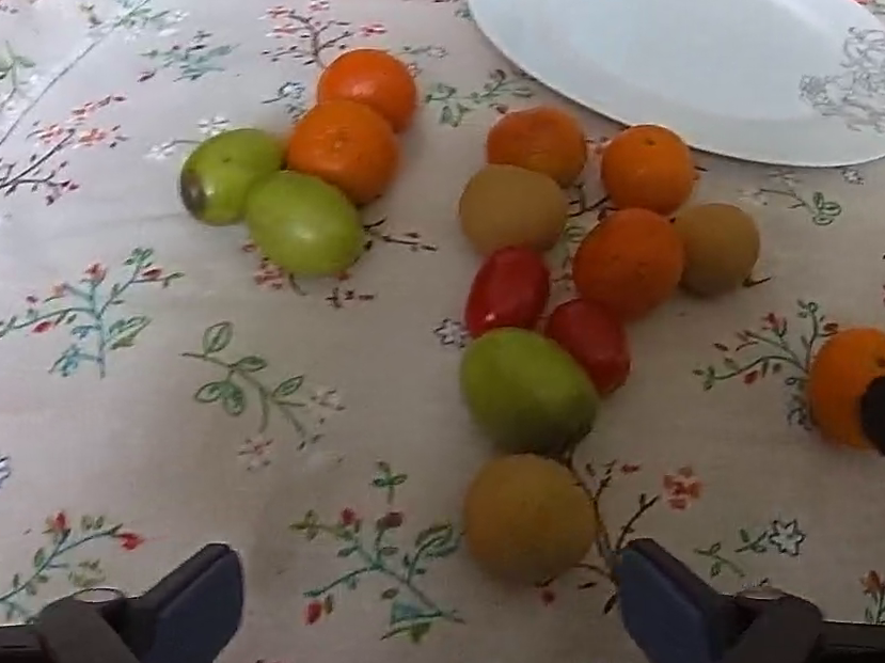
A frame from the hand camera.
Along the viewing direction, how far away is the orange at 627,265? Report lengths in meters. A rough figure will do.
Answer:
Its depth is about 0.21 m.
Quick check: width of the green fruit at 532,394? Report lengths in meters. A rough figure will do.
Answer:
roughly 0.03 m
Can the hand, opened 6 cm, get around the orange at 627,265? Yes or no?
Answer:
Yes
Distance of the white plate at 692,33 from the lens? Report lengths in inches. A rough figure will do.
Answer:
About 12 in.
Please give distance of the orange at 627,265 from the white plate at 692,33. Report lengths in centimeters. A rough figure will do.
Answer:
Approximately 17 cm.
